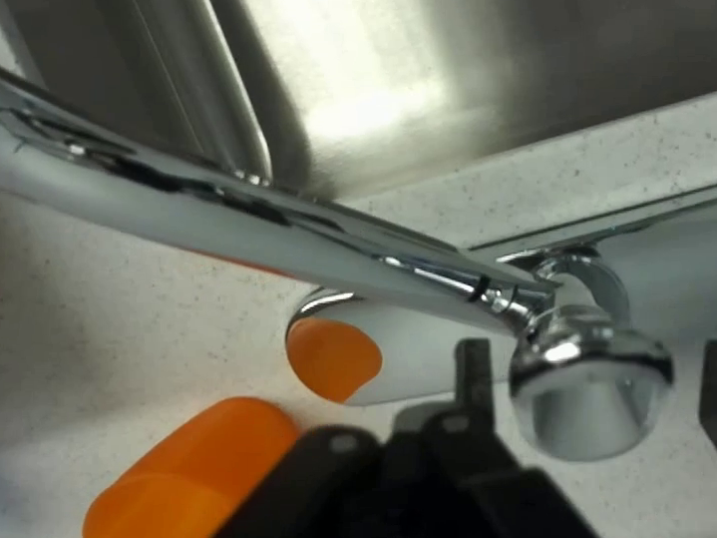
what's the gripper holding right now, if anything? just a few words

nothing, it's empty

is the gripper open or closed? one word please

open

Distance of the spot at (591, 403) relative to the long spout at (146, 194) in millimeters?

Approximately 133mm.

I want to know how far the spot at (591, 403) is from the camera. (Unit: millimeters)

It's roughly 205mm from the lens.

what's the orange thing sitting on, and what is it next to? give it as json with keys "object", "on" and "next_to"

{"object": "orange thing", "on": "speckled white countertop", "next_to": "chrome faucet base plate"}

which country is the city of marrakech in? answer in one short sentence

marrakech is in morocco.

